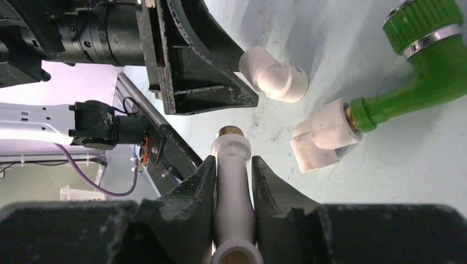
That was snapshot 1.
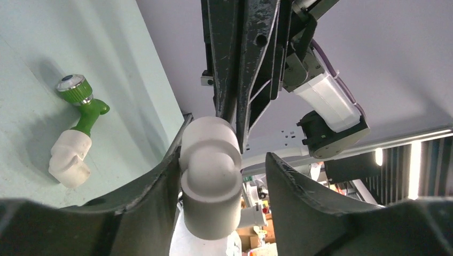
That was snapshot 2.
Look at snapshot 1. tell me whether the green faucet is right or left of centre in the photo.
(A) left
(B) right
(B)
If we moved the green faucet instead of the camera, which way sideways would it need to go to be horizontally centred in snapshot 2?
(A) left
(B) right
(B)
